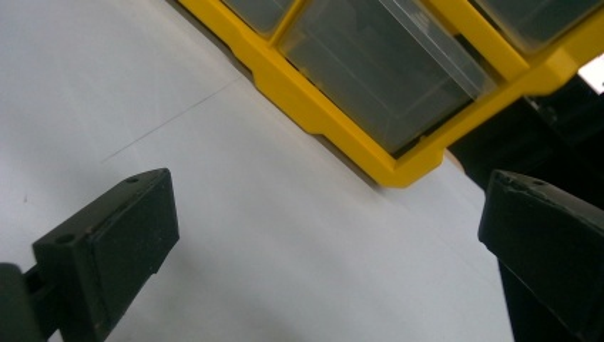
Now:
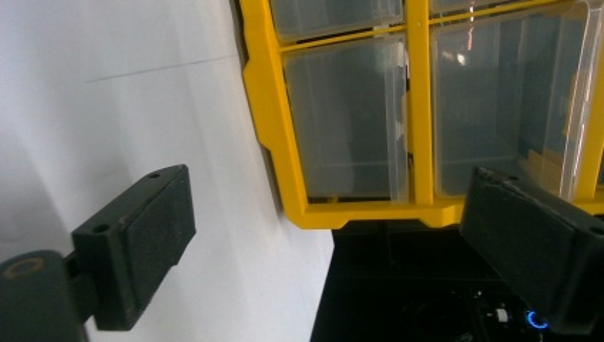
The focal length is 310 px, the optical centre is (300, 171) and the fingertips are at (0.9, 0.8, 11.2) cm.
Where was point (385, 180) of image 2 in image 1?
[457, 85]
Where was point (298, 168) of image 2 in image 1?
[361, 134]
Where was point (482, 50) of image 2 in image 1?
out of view
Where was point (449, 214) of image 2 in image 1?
[561, 61]
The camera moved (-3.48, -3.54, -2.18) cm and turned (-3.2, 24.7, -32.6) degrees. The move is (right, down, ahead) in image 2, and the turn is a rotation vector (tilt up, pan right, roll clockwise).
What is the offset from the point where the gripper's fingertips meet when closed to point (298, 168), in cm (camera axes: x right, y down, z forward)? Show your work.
In image 1: (361, 134)
Lens distortion: small
Corrected for the turn = (361, 134) rotated by (3.2, -24.7, 32.6) degrees = (248, 119)
Shift in x = 248 - 298 = -50 px
Pixels from centre = 248 - 300 = -52 px
Depth = (focal length · move right - pixels from centre · move ahead) / shift = (310 · (-3.48) - (-52) · (-2.18)) / (-50) = (-1078.8 - 113.36) / (-50) = -1192.16 / (-50) = 23.8 cm
Right of the camera = (x - centre x) · depth / focal length = (298 - 300) · 23.8 / 310 = -0.2 cm
Down from the camera = (y - centre y) · depth / focal length = (168 - 171) · 23.8 / 310 = -0.2 cm
From the fingertips = (right, down, depth) - fingertips = (-0.2, -0.2, 23.8) - (0.9, 0.8, 11.2) = (-1.1, -1.0, 12.6) cm
If I closed now, would that point be between the fingertips? no
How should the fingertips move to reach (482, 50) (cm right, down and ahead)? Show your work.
In image 1: out of view, so can't triangulate
Estimated depth ≈ 18.2 cm
Right of the camera = (x - centre x) · depth / focal length = (482 - 300) · 18.2 / 310 = 10.7 cm
Down from the camera = (y - centre y) · depth / focal length = (50 - 171) · 18.2 / 310 = -7.1 cm
From the fingertips = (right, down, depth) - fingertips = (10.7, -7.1, 18.2) - (0.9, 0.8, 11.2) = (9.8, -7.9, 7.0) cm
If I closed now, would that point be between the fingertips? no
